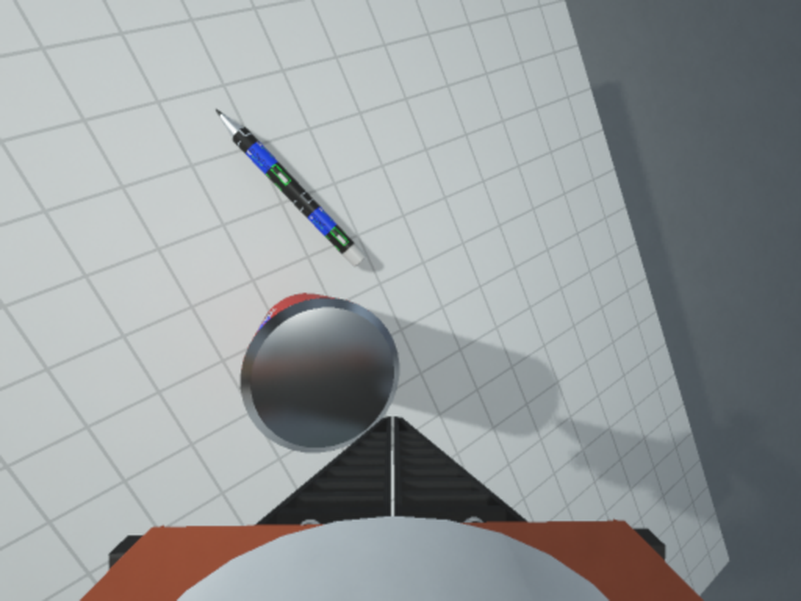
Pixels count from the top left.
Project the fingertip-to-marker @ x=293, y=190 vector onto the approach axis: how long is it?
94 millimetres
Project the fingertip-to-spot at pixel x=3, y=320 vector onto the approach axis: how long is it?
55 millimetres
Project the fingertip-to-spot at pixel x=194, y=451 vector onto the approach axis: how long is it?
84 millimetres
Project the fingertip-to-spot at pixel x=74, y=280 vector onto the approach axis: how long is it?
65 millimetres
